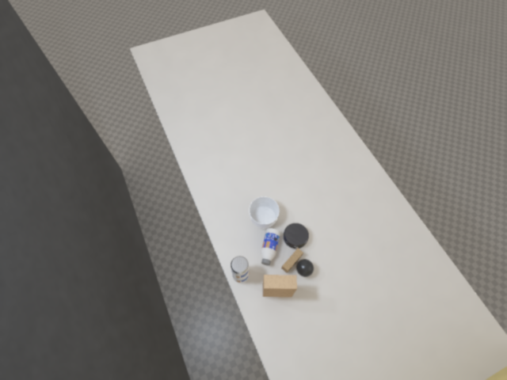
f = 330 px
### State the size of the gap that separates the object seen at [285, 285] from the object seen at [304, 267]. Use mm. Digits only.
36

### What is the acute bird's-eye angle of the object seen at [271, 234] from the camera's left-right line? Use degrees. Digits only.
76

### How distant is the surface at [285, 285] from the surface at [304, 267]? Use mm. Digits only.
128

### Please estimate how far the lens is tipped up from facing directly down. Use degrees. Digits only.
27

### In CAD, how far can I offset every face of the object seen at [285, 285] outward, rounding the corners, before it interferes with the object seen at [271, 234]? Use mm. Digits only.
56

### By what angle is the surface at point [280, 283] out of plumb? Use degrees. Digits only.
90

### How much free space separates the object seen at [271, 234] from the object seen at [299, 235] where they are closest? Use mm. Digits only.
10

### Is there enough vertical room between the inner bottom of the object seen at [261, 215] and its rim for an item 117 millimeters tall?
No

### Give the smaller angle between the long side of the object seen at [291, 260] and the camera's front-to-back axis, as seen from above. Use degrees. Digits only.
41

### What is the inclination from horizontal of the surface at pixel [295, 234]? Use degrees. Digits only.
0

